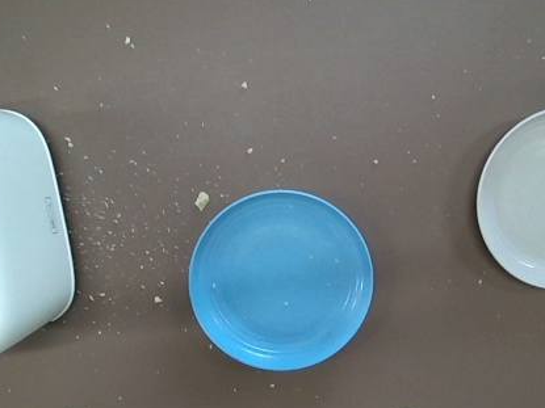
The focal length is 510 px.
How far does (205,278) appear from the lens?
552 mm

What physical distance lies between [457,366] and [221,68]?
0.426 meters

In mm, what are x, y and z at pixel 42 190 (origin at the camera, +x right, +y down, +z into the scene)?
(-228, -13, 506)

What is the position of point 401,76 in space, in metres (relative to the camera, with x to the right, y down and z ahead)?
(0.137, -0.135, 0.549)

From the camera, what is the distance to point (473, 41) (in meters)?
0.546

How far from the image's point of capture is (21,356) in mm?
568

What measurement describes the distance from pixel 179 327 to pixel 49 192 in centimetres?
20.0

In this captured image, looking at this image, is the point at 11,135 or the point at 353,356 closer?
the point at 11,135

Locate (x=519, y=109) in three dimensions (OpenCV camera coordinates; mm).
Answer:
(267, -102, 550)

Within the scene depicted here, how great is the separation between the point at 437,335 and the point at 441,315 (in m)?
0.024

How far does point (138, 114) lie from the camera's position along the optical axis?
21.65 inches

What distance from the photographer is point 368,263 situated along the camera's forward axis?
53.6 centimetres

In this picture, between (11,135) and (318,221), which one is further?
(318,221)

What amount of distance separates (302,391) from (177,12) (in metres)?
0.438

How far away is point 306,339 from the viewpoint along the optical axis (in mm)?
562

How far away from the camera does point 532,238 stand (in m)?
0.551

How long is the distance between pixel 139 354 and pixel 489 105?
0.474 meters

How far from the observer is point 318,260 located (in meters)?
0.556

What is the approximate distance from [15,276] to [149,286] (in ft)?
0.530

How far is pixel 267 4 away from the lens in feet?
1.781
